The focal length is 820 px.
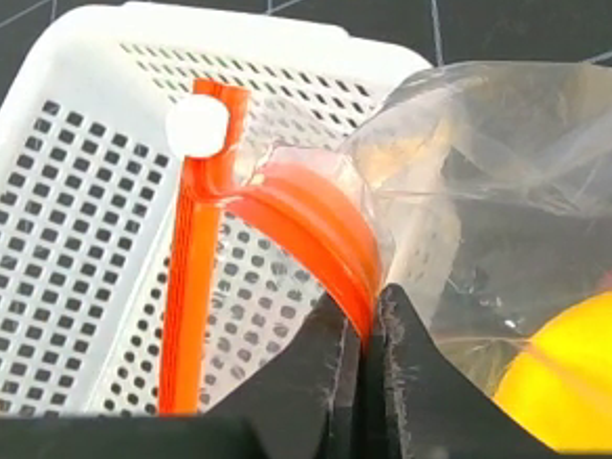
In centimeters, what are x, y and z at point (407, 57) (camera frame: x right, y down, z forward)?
(3.7, -6.2, 29.3)

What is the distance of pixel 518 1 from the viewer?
396 millimetres

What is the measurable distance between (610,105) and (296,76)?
134 millimetres

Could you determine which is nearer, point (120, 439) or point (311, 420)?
point (120, 439)

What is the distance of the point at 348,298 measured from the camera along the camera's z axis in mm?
122

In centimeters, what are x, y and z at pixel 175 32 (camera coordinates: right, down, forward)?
(-5.9, -8.9, 37.6)

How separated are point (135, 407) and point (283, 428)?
394 mm

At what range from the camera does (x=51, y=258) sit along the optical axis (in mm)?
455

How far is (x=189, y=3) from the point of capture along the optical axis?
54.7 centimetres

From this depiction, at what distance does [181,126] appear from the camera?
0.195m

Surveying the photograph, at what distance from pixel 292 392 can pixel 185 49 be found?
30.6 centimetres

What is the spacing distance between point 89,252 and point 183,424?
44.0cm

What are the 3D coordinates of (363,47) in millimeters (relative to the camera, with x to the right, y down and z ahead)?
(22, -68, 304)

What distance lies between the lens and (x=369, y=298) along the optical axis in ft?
0.411

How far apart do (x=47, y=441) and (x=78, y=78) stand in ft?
1.387

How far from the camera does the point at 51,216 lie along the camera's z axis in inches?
17.90

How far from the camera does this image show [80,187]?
45.7 centimetres

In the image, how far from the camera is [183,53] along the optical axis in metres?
0.384

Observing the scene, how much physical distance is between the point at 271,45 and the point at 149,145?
15.9cm
